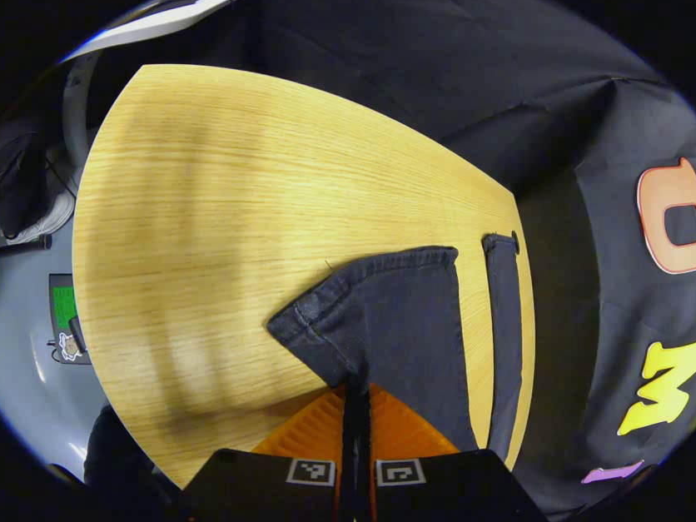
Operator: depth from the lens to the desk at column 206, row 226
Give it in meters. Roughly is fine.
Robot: Looks like 0.11 meters.
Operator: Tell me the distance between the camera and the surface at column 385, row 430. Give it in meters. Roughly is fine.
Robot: Its depth is about 0.08 meters.
